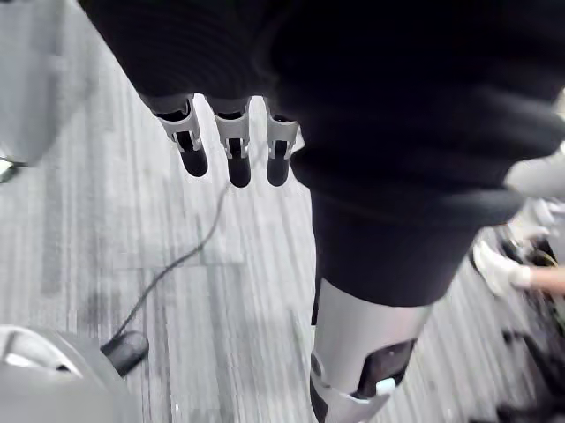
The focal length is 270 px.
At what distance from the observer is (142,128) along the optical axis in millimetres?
705

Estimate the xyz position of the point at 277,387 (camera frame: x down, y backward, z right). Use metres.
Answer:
(0.412, -0.658, -0.029)

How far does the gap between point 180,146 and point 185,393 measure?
0.61 meters

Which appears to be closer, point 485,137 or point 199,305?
point 485,137

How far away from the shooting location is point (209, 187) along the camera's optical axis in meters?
0.74

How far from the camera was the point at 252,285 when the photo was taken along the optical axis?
70.3cm

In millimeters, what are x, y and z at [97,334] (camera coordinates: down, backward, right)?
(227, -530, -381)

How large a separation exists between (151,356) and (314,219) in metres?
0.64

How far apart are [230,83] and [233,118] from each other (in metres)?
0.07

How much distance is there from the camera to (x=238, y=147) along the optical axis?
6.46 inches

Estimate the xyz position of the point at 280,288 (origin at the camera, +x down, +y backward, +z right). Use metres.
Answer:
(0.190, -0.740, -0.026)

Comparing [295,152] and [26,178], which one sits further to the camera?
[26,178]

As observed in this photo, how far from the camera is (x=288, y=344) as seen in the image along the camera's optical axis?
70.4cm

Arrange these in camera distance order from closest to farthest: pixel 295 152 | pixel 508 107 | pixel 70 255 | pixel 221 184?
pixel 508 107
pixel 295 152
pixel 70 255
pixel 221 184

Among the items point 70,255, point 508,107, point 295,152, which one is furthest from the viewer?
point 70,255

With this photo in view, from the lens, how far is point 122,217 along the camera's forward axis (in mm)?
617

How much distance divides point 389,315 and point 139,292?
64.4 cm

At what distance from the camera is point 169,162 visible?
27.86 inches

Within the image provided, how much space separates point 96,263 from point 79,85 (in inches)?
18.13

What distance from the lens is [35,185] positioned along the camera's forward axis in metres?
0.56

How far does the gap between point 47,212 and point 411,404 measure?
99.0cm

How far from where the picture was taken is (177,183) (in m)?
0.70

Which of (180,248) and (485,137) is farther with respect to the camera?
(180,248)
